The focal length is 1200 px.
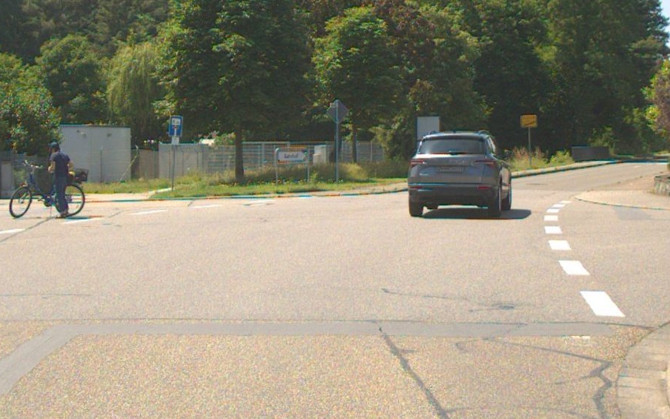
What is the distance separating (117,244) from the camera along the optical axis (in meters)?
17.6

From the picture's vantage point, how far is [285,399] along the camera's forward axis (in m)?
7.35

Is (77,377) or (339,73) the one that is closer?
(77,377)

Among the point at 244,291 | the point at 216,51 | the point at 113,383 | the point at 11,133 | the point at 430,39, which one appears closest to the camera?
the point at 113,383

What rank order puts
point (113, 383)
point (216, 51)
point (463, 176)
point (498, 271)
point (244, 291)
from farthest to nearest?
point (216, 51) > point (463, 176) > point (498, 271) > point (244, 291) > point (113, 383)

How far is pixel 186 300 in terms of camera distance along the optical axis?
37.1 feet

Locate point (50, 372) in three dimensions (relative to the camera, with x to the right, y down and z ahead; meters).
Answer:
(-1.89, 1.03, 7.98)

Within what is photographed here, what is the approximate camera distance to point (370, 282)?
1272cm

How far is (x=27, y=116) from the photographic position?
46973mm

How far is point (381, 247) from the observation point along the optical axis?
16.6 meters

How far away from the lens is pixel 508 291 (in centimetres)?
1189

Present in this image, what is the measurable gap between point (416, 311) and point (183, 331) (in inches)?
86.5

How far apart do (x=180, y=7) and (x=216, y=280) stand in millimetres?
34147

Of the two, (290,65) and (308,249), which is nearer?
(308,249)

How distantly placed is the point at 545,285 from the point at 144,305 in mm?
4124

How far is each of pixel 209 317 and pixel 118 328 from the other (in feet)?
2.98

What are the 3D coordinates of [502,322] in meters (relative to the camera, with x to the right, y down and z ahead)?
(1.43, 0.91, 10.29)

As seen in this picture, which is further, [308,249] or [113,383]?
[308,249]

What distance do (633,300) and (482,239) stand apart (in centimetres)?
637

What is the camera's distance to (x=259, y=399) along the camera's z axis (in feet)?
23.9

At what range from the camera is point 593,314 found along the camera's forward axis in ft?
34.9

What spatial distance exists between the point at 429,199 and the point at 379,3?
104 ft

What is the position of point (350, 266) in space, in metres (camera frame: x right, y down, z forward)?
(0.18, 0.63, 14.12)
